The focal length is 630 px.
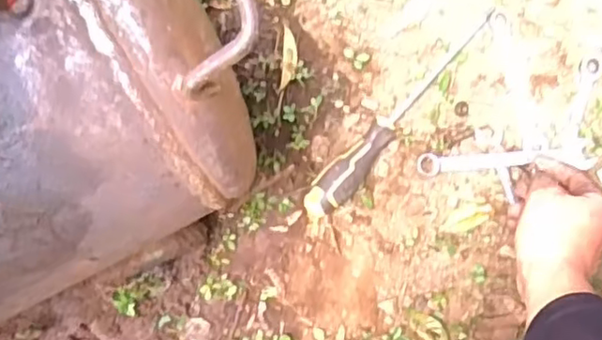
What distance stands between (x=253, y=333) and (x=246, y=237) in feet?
0.303

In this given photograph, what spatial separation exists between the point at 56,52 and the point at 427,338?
42.6cm

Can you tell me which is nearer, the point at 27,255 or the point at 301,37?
the point at 27,255

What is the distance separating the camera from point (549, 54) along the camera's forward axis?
22.97 inches

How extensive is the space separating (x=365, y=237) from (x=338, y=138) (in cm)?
9.6

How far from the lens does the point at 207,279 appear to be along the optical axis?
1.902 ft

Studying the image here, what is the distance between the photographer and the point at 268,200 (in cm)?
58.3

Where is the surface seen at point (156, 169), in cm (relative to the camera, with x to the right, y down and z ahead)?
(-7.2, 0.1, 33.5)

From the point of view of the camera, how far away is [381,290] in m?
0.590

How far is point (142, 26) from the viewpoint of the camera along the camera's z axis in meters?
0.302

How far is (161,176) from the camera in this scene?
13.36 inches

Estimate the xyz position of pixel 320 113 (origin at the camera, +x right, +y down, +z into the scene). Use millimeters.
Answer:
(20, -50, 583)

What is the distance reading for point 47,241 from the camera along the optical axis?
0.339 meters

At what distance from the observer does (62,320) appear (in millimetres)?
586

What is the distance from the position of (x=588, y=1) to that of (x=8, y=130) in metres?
0.503

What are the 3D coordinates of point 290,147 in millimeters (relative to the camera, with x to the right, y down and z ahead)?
(-7, -18, 575)

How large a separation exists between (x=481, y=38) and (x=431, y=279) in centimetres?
22.9

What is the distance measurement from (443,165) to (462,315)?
14.7cm

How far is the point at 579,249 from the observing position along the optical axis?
1.495 feet
